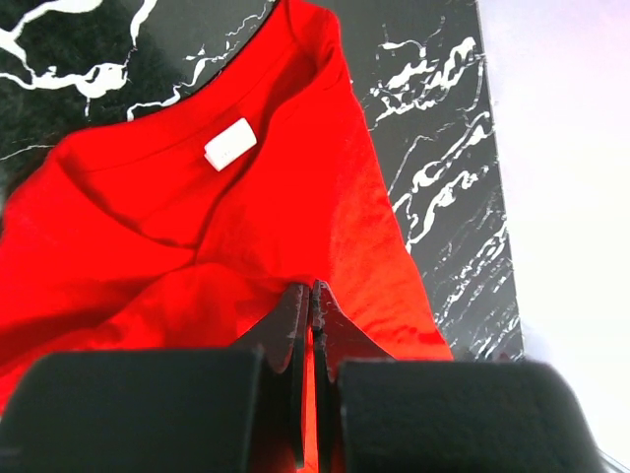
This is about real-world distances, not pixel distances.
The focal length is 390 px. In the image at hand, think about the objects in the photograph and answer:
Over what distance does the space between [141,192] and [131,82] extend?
0.163 feet

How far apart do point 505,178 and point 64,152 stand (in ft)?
1.289

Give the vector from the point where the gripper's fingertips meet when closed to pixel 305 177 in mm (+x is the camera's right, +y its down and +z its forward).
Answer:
(-4, -54, 64)

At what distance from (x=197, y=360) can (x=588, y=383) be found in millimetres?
756

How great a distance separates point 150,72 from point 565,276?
0.477m

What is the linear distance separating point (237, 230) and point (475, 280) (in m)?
0.346

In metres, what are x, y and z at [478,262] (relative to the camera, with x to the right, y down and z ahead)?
(0.188, 0.026, 0.442)

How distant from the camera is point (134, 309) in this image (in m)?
0.198

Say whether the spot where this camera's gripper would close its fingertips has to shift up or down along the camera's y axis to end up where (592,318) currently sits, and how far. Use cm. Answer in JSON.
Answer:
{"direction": "down", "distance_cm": 7.8}

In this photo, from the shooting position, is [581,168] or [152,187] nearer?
[152,187]

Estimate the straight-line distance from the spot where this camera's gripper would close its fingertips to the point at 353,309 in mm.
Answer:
179

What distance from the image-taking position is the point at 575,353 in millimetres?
564

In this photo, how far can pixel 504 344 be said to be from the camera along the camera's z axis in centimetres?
60.8

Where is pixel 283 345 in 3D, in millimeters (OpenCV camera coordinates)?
(-7, 23, 82)

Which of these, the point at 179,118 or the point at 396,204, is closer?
the point at 179,118

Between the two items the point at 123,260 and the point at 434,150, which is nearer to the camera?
the point at 123,260

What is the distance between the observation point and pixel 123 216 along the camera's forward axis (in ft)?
0.596

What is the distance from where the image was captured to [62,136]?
0.527ft

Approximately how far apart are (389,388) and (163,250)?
188 millimetres

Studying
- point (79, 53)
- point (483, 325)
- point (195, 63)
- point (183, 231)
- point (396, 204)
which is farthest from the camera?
point (483, 325)

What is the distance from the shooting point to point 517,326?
61.7 centimetres

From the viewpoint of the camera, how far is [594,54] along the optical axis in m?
0.253

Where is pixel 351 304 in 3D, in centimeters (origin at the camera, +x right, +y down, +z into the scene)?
(2.9, 5.2, 31.5)

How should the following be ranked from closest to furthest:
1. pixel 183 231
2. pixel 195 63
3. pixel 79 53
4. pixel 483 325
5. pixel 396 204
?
pixel 79 53
pixel 195 63
pixel 183 231
pixel 396 204
pixel 483 325

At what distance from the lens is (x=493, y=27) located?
288 mm

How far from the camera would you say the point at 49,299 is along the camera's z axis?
0.584 feet

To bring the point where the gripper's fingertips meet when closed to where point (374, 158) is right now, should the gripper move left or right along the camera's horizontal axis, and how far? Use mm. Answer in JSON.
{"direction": "right", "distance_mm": 42}
